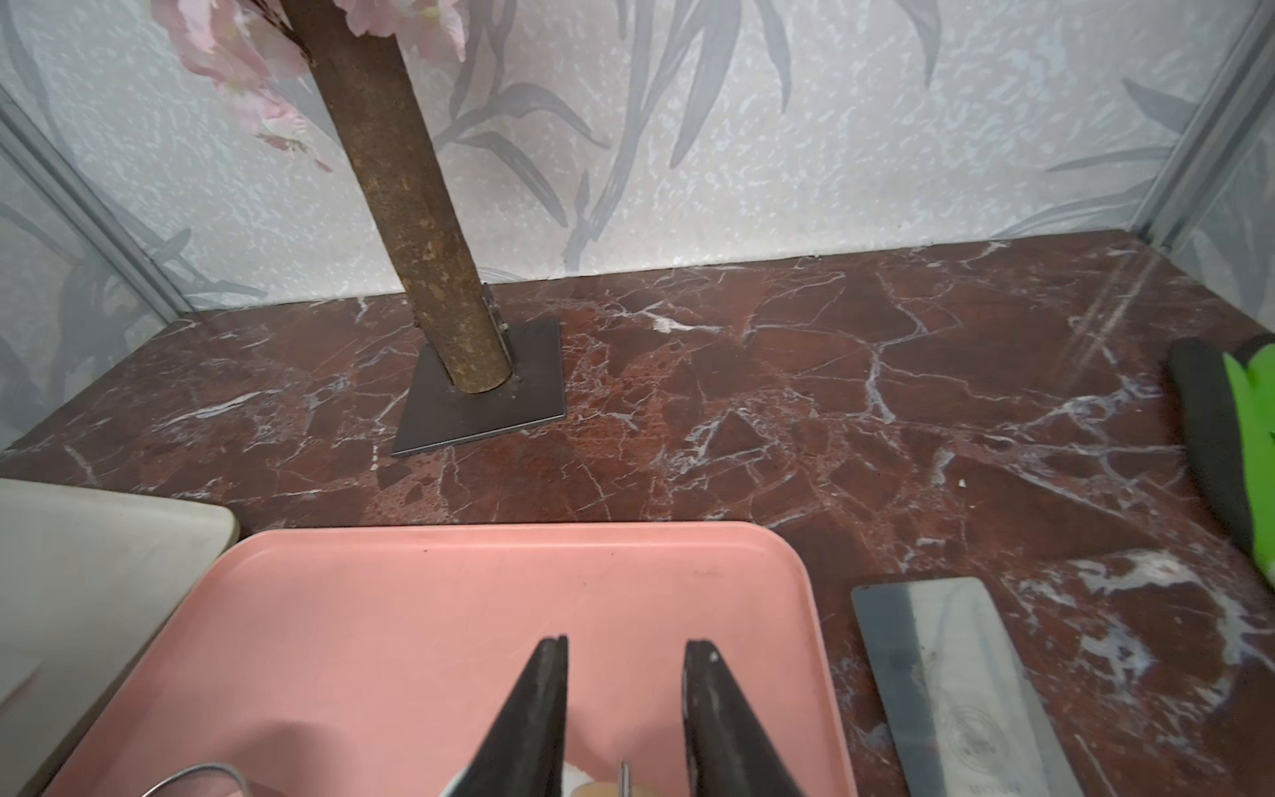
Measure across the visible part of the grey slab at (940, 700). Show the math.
True size ≈ 6.5 cm
Edges: (887, 717), (1027, 674)
Size in pixels = √((1027 − 887)² + (717 − 674)²) = 146 px
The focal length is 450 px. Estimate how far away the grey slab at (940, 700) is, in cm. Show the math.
Distance from the camera = focal length × true size / size in pixels = 450 × 6.5 / 146 = 20.0 cm
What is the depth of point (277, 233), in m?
0.567
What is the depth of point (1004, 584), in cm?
23.3
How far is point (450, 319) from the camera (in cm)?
34.4
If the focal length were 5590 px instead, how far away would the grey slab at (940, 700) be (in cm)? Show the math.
Distance from the camera = focal length × true size / size in pixels = 5590 × 6.5 / 146 = 248.9 cm
